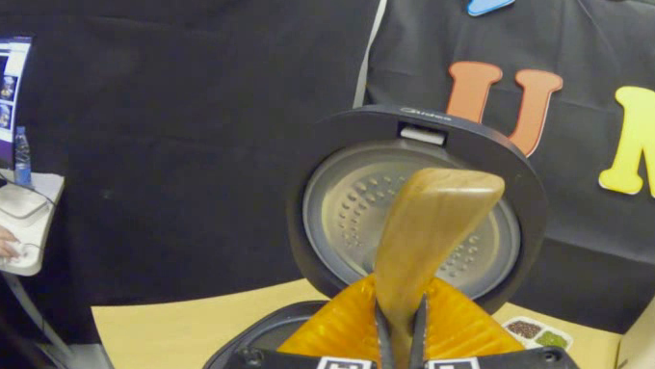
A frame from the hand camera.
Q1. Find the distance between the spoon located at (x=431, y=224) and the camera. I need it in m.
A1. 0.094 m

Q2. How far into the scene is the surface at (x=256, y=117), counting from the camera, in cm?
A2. 96.1 cm

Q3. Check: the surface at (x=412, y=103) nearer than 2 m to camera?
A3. yep

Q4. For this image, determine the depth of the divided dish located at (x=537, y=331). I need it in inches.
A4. 19.1 in

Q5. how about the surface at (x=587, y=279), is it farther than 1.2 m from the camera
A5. nope

